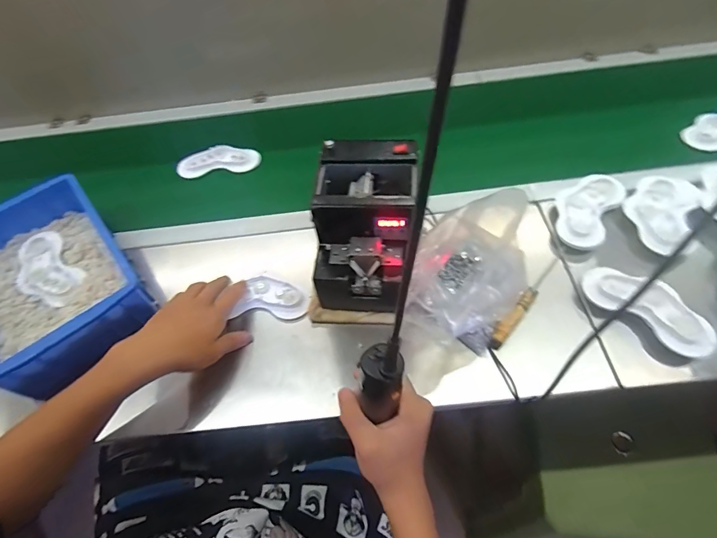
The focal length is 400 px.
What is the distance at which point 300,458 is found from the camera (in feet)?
1.99

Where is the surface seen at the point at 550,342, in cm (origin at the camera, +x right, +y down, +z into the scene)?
(26.4, 10.1, 54.8)

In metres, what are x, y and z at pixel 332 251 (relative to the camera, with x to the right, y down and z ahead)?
(-0.033, -0.022, 0.505)

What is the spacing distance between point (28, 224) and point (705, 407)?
149.9cm

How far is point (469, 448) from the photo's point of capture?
1.10 metres

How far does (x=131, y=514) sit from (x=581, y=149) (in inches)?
37.27

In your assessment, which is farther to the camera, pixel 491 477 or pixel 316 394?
pixel 491 477

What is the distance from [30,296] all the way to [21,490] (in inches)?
11.85

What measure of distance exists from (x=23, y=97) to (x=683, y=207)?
5.093 feet

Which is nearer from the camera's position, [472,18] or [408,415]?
[408,415]

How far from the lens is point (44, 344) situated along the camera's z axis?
0.48m

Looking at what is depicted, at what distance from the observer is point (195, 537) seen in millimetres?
402

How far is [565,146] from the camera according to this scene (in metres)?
0.76

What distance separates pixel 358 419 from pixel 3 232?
67.3cm

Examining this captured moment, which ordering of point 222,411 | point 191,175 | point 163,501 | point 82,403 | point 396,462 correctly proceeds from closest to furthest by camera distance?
point 396,462 → point 82,403 → point 222,411 → point 163,501 → point 191,175

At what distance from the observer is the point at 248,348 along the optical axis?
547mm

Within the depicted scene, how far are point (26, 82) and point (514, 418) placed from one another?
5.201 ft

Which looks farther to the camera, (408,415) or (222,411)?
(222,411)

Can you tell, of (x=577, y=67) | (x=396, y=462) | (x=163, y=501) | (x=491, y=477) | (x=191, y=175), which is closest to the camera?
(x=396, y=462)

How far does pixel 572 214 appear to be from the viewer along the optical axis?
1.925 feet

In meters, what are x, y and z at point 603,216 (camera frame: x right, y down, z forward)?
(0.380, -0.082, 0.618)

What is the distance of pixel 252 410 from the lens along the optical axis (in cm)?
49.1

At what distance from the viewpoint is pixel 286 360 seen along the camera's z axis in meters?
0.53
